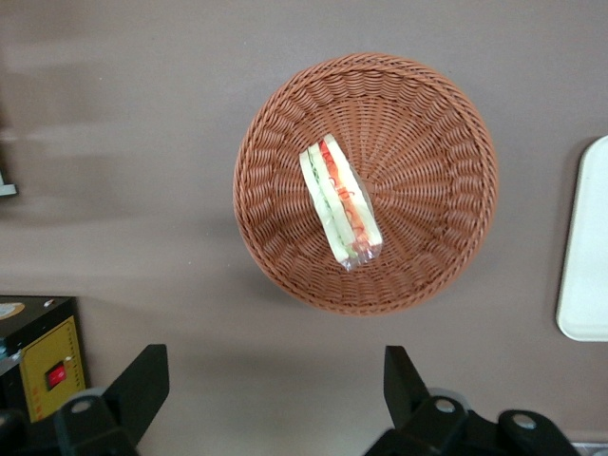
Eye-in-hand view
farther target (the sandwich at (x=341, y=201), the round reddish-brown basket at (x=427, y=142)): round reddish-brown basket
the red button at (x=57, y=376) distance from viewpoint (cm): 48
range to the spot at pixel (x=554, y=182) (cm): 45
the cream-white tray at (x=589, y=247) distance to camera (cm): 47
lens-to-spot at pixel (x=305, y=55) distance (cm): 43
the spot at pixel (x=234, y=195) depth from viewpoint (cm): 42
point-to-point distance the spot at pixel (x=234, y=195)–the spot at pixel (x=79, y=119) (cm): 23
